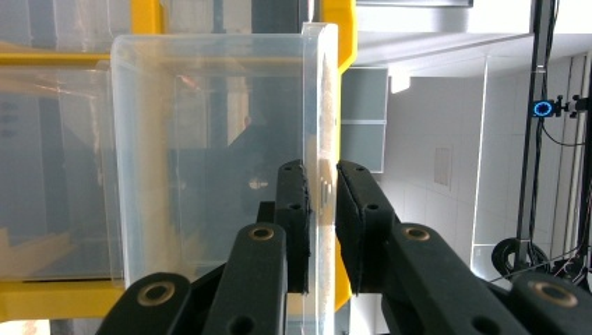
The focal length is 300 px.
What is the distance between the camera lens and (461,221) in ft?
7.260

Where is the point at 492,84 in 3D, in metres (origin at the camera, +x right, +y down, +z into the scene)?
(1.254, -0.528, 1.917)

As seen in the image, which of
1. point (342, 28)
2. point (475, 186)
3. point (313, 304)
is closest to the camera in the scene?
point (313, 304)

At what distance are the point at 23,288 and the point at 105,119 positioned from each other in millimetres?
100

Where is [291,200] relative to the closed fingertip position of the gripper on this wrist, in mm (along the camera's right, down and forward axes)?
(-10, 3, -29)

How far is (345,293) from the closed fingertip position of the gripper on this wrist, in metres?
0.079

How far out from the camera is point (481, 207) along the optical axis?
2053 millimetres

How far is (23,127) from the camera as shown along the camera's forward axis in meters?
0.158

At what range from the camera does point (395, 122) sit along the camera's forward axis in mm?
2795

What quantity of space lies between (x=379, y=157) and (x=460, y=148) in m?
0.592

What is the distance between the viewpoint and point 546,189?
184.0 cm

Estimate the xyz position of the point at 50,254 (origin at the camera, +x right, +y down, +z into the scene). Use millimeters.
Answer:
(-132, 47, 163)

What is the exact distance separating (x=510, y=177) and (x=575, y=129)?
0.429 meters

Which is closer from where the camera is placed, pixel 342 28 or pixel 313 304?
pixel 313 304

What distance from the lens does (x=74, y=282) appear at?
16.3cm

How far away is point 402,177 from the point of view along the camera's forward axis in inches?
109.74

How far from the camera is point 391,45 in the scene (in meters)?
1.591

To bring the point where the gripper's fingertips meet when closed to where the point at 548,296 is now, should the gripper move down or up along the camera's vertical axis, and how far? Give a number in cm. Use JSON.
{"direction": "down", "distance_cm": 1.7}

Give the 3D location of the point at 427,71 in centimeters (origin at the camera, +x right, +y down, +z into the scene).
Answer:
(92.9, -66.8, 211.5)

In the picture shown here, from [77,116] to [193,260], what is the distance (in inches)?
3.81

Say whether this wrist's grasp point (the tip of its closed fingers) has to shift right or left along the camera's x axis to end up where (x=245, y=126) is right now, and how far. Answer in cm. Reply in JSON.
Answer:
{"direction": "left", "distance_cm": 3.5}

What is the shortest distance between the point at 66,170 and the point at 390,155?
9.704ft

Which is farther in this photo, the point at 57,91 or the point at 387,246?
the point at 57,91

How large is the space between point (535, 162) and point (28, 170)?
1.742 meters

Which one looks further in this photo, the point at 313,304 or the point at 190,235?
the point at 190,235

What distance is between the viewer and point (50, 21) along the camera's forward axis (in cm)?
15.4

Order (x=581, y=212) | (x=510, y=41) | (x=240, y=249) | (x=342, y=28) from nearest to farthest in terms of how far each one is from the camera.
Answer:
1. (x=240, y=249)
2. (x=342, y=28)
3. (x=581, y=212)
4. (x=510, y=41)
